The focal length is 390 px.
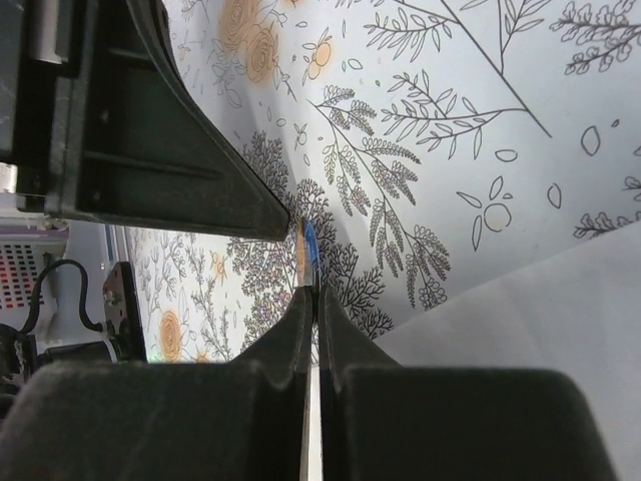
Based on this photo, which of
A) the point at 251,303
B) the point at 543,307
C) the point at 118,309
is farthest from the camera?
the point at 118,309

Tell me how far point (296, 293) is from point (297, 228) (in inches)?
1.96

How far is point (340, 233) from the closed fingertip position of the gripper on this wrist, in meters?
0.028

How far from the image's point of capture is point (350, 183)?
15.7 cm

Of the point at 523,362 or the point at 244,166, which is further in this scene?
the point at 244,166

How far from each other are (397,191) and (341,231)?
0.031 meters

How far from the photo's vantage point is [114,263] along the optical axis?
0.401 metres

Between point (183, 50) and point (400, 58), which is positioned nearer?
point (400, 58)

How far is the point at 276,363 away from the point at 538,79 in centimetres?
10.0

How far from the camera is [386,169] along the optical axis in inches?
5.65

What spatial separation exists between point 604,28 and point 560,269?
59 millimetres

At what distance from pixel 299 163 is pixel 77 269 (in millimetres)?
494

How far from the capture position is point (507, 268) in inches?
4.37

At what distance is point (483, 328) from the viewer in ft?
0.372

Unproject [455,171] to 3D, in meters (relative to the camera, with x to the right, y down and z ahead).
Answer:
(0.042, -0.023, 0.123)

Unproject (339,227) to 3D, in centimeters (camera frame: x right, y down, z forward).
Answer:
(0.7, -0.7, 16.1)

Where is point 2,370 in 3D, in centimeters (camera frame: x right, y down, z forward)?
(-22.4, 8.8, 27.4)

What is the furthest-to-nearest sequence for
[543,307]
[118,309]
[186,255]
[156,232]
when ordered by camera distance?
1. [118,309]
2. [156,232]
3. [186,255]
4. [543,307]

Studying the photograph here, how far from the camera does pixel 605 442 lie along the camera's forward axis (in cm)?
9.1

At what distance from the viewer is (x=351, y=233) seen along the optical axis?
0.156 metres

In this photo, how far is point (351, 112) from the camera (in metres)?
0.157

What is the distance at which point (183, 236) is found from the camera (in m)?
0.274

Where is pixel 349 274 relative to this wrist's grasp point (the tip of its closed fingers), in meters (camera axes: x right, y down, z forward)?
(0.013, -0.008, 0.007)

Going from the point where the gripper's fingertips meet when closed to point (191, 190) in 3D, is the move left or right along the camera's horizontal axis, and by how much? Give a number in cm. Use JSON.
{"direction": "left", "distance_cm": 4.9}

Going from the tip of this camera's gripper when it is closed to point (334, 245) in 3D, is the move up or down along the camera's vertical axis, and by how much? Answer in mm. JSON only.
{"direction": "up", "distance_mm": 19}

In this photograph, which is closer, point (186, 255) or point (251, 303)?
point (251, 303)

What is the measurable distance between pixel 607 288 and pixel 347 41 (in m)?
0.129
